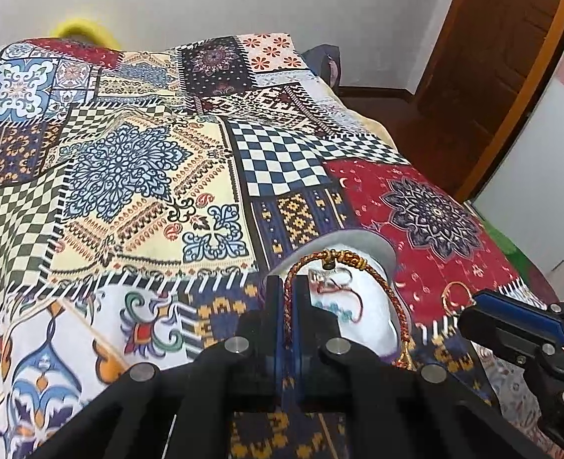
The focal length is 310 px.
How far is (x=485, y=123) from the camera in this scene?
1397 mm

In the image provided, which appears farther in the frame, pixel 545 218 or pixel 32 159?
pixel 545 218

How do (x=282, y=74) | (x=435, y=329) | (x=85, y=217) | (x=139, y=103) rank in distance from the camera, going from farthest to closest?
(x=282, y=74) > (x=139, y=103) > (x=85, y=217) > (x=435, y=329)

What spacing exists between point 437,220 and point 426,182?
0.271 feet

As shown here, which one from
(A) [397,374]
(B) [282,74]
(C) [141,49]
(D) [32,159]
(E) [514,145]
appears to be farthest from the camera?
(C) [141,49]

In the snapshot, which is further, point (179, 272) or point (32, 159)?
point (32, 159)

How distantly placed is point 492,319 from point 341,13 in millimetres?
1646

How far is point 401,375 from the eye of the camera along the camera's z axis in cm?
7.0

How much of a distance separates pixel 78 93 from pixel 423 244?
0.519 m

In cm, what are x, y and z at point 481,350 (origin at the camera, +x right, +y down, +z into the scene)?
(14.8, 9.4, 18.1)

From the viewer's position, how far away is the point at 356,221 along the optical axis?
0.265 m

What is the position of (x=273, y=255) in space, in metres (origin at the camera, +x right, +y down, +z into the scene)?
(-0.007, 0.020, 0.236)

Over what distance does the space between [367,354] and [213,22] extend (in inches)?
55.06

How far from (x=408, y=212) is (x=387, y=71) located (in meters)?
1.857

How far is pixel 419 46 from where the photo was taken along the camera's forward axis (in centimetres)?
164.2

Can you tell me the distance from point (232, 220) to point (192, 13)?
1211 millimetres

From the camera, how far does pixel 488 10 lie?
111.0 centimetres

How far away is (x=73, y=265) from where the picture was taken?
0.615 feet

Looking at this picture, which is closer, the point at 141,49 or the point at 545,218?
the point at 545,218

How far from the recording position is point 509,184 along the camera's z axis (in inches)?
36.48

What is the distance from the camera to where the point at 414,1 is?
1.324m

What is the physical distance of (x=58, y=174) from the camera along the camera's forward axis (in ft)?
0.799

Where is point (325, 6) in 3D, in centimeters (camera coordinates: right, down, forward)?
(21.2, -109.3, 120.7)
